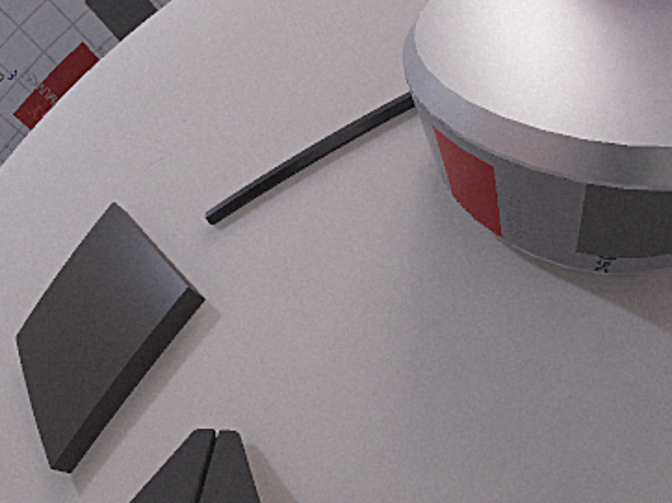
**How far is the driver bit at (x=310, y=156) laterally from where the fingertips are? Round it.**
right by 2 centimetres

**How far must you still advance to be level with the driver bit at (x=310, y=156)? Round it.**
6 centimetres

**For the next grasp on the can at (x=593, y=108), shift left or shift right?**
right

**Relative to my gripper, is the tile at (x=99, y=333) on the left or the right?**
left

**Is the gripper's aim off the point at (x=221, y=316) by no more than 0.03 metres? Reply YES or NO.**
YES

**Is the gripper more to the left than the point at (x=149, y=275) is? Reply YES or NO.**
NO

